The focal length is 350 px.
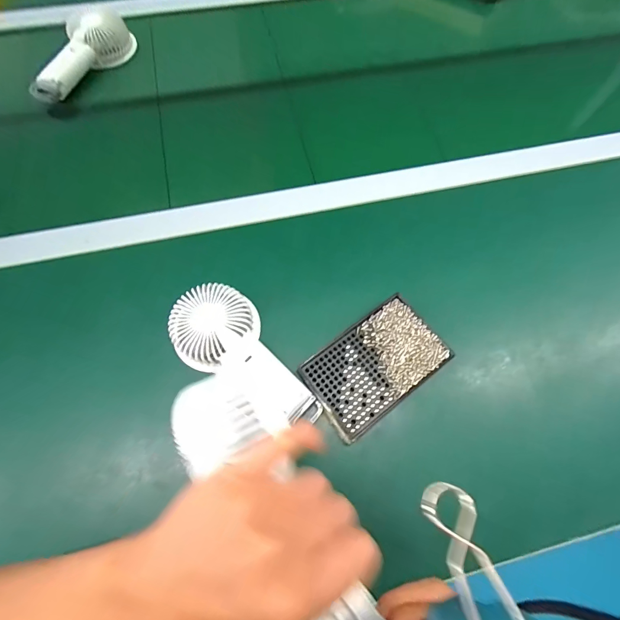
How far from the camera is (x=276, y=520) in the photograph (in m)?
0.170

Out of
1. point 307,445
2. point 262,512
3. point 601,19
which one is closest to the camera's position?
point 262,512

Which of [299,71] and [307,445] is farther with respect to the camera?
[299,71]

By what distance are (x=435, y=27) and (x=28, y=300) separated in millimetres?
810

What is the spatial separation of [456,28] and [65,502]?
1.250 m

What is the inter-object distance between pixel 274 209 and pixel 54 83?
36.6 centimetres

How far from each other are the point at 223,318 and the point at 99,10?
56.1cm

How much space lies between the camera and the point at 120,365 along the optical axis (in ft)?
2.158

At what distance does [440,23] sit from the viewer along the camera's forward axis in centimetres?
64.4

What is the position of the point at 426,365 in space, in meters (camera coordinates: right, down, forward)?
(0.118, 0.055, 0.348)

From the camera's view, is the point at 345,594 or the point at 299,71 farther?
the point at 299,71

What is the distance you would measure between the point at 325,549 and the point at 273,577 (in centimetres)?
2.9

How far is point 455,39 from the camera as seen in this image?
0.655m

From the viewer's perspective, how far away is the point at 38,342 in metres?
0.579

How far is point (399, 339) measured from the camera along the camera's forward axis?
14.18 inches

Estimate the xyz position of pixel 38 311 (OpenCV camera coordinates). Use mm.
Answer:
(-368, 1, 496)

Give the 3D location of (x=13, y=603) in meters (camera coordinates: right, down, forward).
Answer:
(-0.147, 0.146, 0.185)

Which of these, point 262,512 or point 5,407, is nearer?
point 262,512

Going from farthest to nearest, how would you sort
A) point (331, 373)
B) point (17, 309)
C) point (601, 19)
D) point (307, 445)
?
point (601, 19), point (17, 309), point (331, 373), point (307, 445)

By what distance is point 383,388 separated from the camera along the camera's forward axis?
1.142ft

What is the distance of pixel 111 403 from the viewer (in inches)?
28.80

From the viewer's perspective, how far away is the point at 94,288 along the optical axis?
483mm
